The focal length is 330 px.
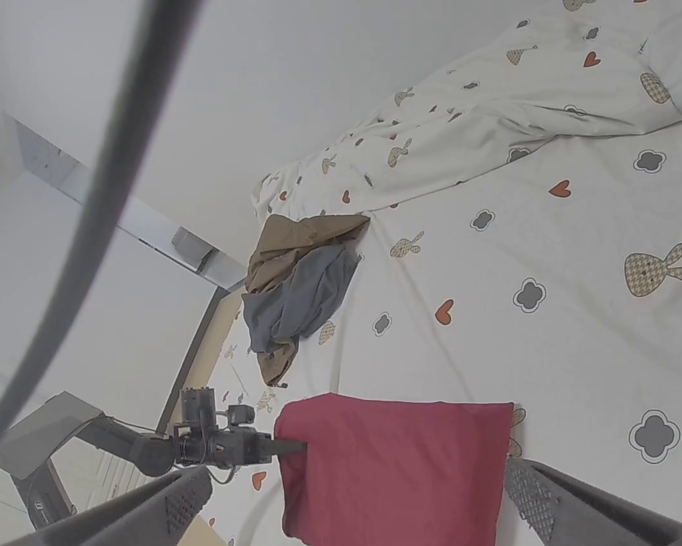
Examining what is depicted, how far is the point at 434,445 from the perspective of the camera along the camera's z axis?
323 mm

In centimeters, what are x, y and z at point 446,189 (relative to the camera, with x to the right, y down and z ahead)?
(22.7, -18.5, 69.9)

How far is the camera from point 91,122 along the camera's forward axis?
1624mm

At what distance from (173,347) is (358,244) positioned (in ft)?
9.596

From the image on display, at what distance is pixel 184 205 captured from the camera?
207.3 centimetres

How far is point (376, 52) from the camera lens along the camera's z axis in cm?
99.4

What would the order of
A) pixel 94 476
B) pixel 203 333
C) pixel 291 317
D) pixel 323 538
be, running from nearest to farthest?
pixel 323 538
pixel 291 317
pixel 94 476
pixel 203 333

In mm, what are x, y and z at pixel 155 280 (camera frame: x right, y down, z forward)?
(-1937, 44, 3228)

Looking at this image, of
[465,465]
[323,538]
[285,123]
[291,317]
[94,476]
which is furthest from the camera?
[94,476]

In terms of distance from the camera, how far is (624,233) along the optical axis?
13.17 inches

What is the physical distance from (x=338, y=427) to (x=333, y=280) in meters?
0.381

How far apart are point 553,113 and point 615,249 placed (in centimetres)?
27.6

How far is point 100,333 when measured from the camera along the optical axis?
2.687 m

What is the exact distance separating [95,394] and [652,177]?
3568mm

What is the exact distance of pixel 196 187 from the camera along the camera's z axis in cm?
188.8

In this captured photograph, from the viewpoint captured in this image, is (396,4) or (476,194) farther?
(396,4)

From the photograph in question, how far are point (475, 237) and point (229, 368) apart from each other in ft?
3.033

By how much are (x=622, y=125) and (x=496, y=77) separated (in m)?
0.401

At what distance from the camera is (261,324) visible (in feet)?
2.614

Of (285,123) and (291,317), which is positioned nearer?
(291,317)

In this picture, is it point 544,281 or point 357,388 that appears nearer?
point 544,281

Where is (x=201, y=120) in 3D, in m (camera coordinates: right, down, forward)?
(-0.651, -0.721, 1.444)

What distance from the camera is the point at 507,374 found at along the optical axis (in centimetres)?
36.9
